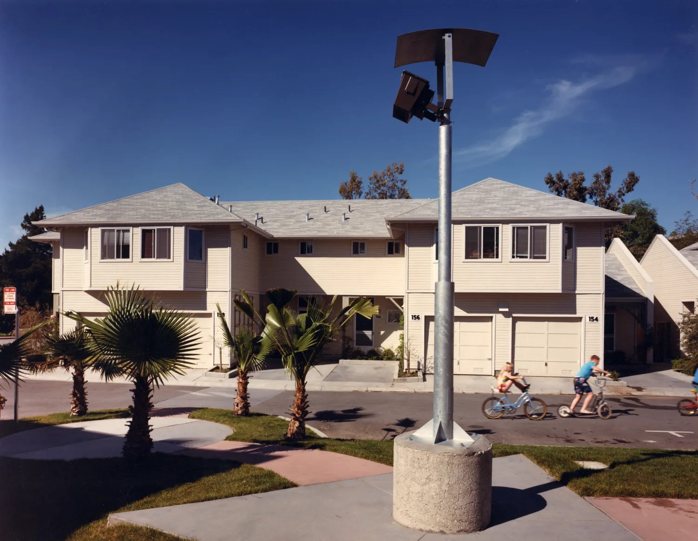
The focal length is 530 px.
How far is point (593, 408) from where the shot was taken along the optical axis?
15.2 meters

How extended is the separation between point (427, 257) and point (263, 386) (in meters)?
8.20

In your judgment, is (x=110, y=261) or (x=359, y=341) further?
(x=359, y=341)

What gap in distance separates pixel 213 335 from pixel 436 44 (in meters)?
18.4

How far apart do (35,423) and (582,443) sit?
1205 centimetres

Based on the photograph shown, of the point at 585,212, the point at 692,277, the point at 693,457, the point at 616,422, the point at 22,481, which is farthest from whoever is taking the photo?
the point at 692,277

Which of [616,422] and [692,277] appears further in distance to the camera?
[692,277]

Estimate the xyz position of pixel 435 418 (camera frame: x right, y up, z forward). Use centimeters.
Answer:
(95, -164, 584)

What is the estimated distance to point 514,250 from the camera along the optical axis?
20.4 meters

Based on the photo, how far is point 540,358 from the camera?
837 inches

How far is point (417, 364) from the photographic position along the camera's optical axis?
21484 millimetres

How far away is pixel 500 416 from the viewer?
14.3 metres

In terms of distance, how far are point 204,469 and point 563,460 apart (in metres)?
5.67

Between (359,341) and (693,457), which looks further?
(359,341)

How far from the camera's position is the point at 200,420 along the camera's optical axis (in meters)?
12.2

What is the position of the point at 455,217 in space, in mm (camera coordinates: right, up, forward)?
(4114, 2026, 20391)

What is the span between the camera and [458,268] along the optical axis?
813 inches

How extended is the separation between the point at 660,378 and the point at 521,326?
231 inches

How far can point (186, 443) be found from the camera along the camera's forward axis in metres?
9.95

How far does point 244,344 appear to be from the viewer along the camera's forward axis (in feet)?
38.4

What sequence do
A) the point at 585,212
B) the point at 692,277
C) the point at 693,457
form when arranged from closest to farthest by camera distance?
the point at 693,457 < the point at 585,212 < the point at 692,277

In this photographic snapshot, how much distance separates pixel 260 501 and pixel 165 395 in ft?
37.7

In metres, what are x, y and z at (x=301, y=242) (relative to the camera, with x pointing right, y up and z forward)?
(-2.40, 1.40, 26.61)
